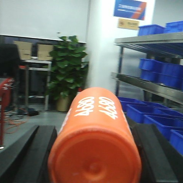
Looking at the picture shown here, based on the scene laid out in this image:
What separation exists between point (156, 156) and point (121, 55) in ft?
11.041

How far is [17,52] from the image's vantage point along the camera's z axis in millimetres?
2706

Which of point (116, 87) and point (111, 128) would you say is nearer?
point (111, 128)

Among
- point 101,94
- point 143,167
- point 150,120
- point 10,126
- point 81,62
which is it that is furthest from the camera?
point 81,62

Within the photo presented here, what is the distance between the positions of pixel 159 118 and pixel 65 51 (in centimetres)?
215.8

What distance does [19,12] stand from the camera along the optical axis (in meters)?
3.749

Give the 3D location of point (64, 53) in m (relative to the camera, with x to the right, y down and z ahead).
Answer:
(-0.510, -0.732, 3.601)

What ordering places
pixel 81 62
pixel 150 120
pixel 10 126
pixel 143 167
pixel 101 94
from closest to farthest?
1. pixel 143 167
2. pixel 101 94
3. pixel 150 120
4. pixel 10 126
5. pixel 81 62

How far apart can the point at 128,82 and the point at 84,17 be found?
212.2cm

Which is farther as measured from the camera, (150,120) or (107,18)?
(107,18)

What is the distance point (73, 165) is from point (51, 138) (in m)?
0.018

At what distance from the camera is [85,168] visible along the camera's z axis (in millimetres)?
85

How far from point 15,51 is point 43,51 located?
110.2 cm

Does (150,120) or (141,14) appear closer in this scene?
(150,120)

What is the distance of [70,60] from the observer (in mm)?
3632

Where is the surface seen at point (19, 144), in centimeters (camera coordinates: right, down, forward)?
(-3.2, 2.4, 8.6)

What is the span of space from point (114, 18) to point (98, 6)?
0.438 metres

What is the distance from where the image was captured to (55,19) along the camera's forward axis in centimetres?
393.2

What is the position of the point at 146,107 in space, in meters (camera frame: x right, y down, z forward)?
(0.869, 0.255, 2.996)

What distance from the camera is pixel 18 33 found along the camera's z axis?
3830 mm

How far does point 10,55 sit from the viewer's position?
2.666 metres

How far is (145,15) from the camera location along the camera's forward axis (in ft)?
10.435

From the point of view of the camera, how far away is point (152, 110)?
3.017 m
